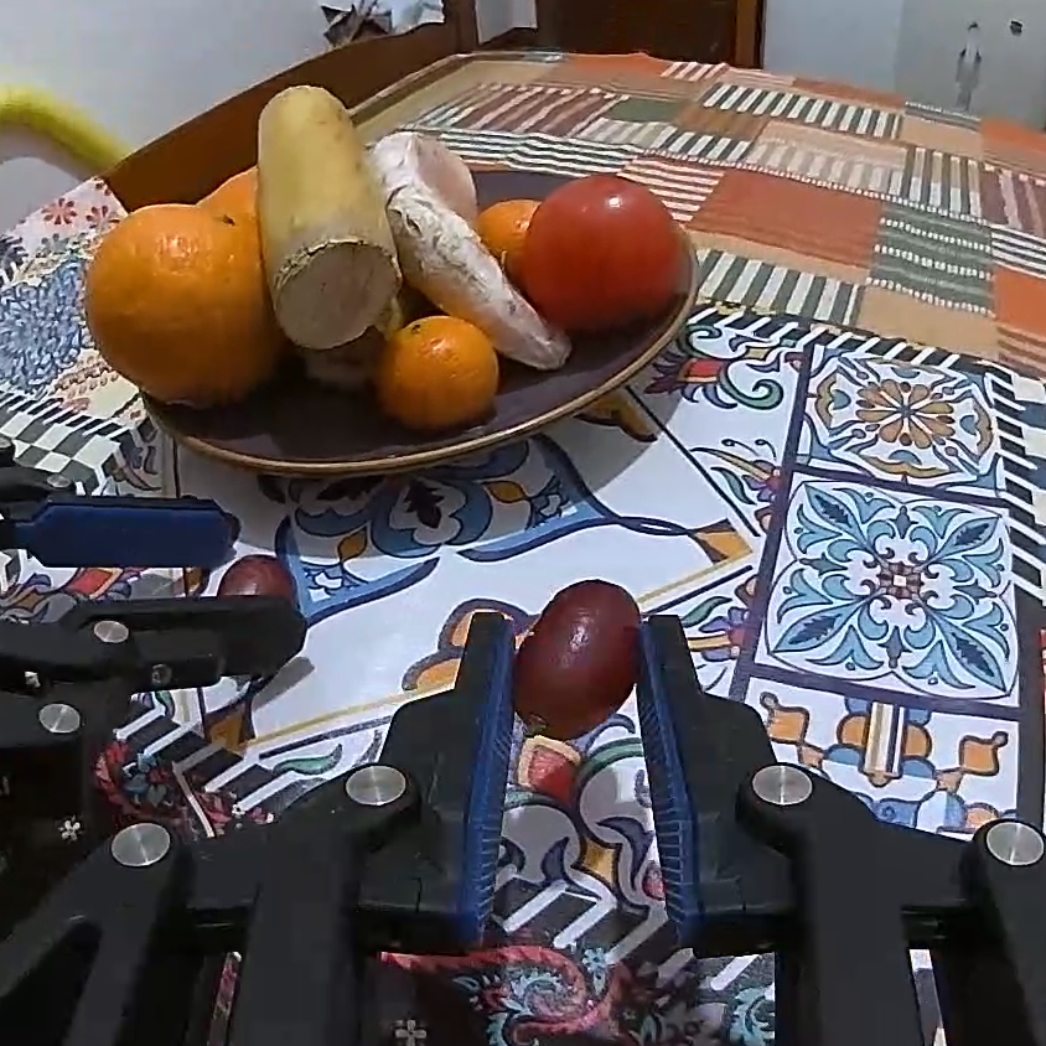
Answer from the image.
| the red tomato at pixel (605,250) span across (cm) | 5 |
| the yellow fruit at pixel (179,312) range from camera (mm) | 183 |
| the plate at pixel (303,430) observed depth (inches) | 9 |
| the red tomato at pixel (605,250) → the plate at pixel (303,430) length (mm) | 102 |
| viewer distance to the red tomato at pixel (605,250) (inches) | 8 |
